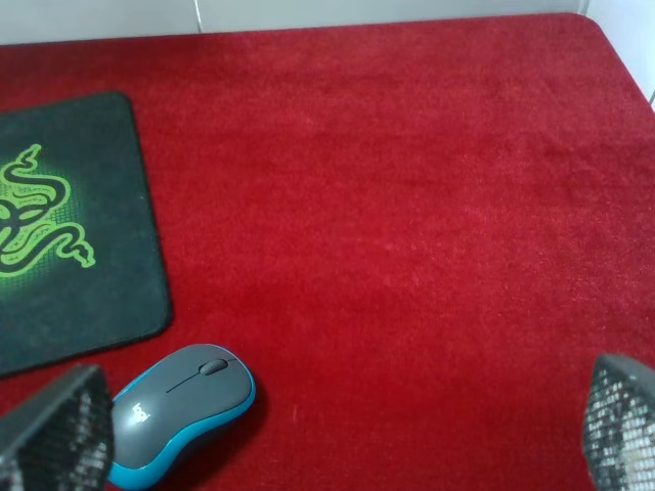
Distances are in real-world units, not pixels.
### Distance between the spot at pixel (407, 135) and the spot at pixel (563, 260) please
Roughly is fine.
About 17 centimeters.

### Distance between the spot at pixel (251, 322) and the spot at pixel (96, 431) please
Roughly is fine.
About 31 centimeters.

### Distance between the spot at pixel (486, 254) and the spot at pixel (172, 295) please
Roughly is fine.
About 23 centimeters.

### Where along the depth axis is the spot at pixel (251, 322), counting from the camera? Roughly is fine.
About 42 centimeters.

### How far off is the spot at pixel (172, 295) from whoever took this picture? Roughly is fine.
About 44 centimeters.

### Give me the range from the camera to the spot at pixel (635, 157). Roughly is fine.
About 51 centimeters.

